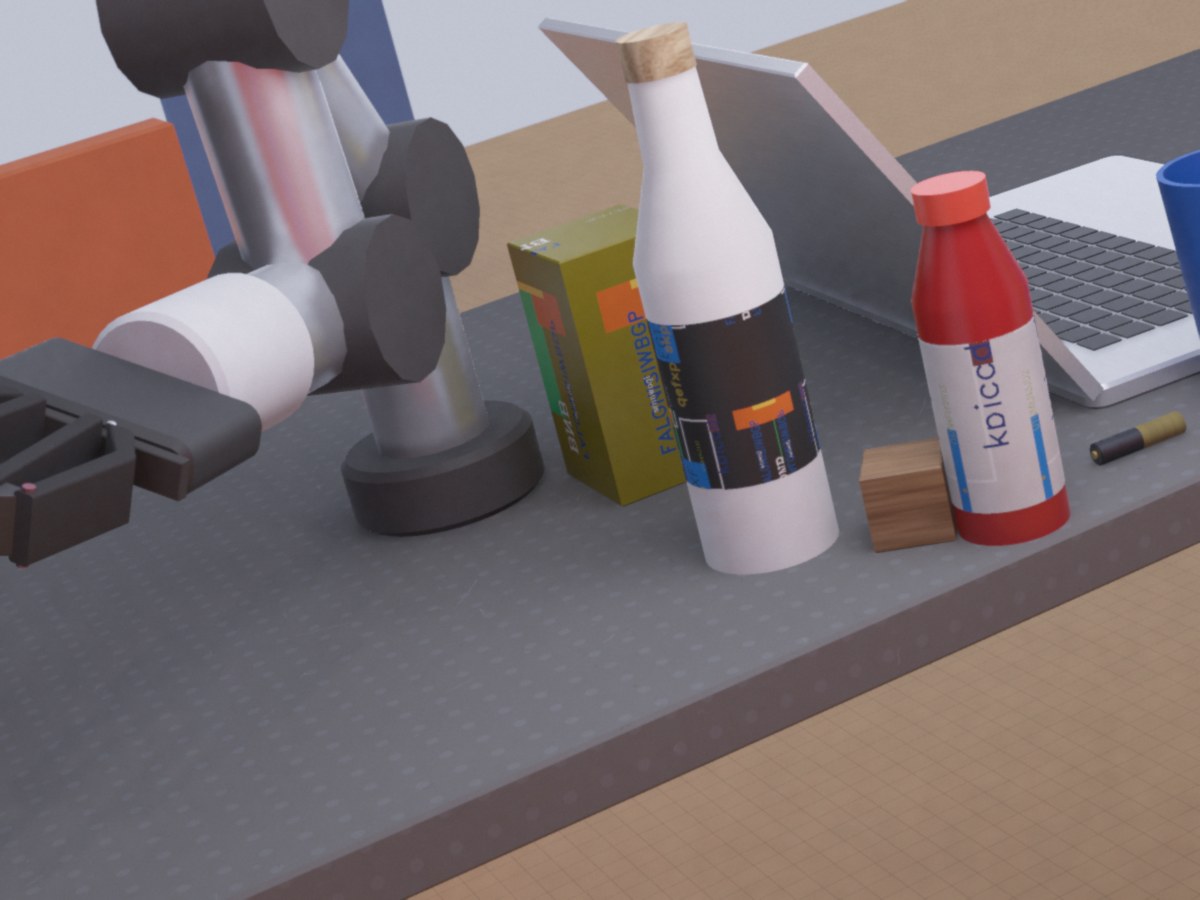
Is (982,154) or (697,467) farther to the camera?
(982,154)

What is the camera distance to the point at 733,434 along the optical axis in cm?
92.0

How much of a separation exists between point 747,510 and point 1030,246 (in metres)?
0.396

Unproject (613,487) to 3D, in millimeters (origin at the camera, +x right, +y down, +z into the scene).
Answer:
(7, 18, 1057)

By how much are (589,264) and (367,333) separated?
4.64 inches

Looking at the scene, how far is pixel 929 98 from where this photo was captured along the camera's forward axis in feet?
16.089

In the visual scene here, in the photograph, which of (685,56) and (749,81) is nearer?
(685,56)

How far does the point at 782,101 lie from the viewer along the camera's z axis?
97.9 centimetres

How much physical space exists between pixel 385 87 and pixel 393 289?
3578 millimetres

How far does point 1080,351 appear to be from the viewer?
1069 mm

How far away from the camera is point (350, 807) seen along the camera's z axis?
0.829m

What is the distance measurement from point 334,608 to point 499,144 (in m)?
4.689

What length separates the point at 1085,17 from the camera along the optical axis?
5328 mm

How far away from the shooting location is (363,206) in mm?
1036

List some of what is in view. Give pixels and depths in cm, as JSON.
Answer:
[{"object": "block", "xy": [907, 496], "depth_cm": 91.9}, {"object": "battery", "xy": [1137, 438], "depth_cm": 96.0}]

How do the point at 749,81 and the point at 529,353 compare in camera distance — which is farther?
the point at 529,353

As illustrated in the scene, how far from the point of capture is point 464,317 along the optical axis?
145.7 centimetres

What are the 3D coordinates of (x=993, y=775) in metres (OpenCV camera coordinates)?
(0.372, 0.308, 2.075)
